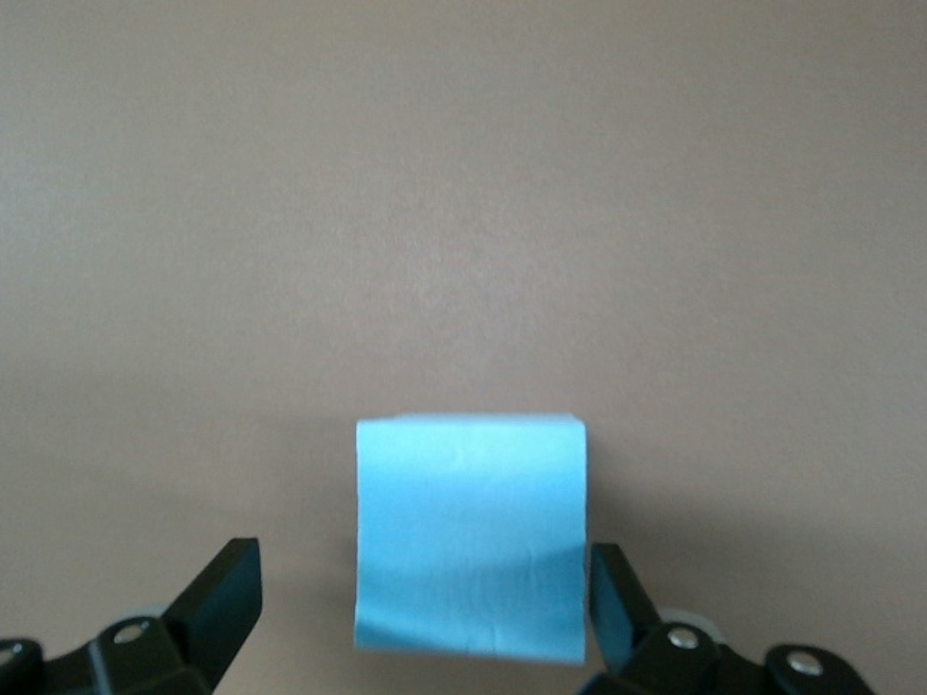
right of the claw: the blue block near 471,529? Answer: yes
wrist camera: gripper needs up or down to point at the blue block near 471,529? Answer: up
